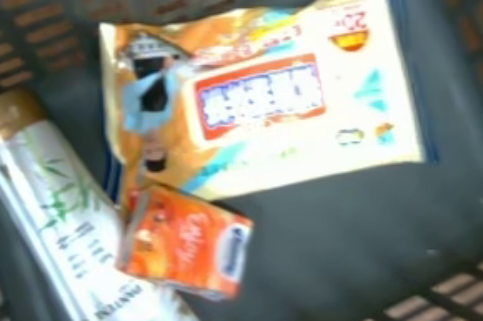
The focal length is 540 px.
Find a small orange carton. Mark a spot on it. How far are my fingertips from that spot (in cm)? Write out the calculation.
Where the fingertips would meet: at (219, 308), depth ≈ 9.5 cm
Small orange carton: at (187, 240), depth ≈ 32.7 cm
Forward = object depth - fingertip depth = 32.7 - 9.5 = 23.2 cm
Right of the fingertips ≈ -2.2 cm
Down from the fingertips ≈ 4.0 cm
Straight-line distance = √(forward² + right² + down²) = √(23.2² + (-2.2)² + 4.0²) = 23.6 cm
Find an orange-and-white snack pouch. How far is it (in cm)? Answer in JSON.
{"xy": [263, 90], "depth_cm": 35.3}
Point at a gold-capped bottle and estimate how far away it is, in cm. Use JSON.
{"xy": [82, 266], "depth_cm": 32.3}
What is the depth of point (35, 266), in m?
0.35
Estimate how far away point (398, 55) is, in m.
0.38
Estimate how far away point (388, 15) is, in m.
0.38
